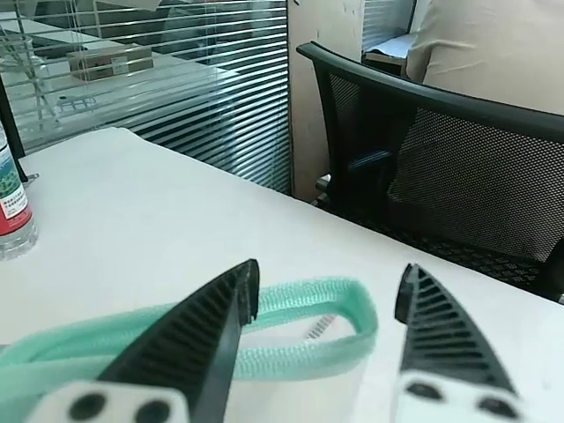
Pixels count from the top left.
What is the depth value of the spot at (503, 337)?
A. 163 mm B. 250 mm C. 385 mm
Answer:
C
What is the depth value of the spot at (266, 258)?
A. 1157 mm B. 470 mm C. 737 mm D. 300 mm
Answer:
B
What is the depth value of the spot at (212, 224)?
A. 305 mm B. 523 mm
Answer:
B
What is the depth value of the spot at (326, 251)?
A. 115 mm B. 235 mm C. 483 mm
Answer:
C
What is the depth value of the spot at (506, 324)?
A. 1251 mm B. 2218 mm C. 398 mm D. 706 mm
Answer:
C
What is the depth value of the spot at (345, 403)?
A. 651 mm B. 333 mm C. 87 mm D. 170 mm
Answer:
B
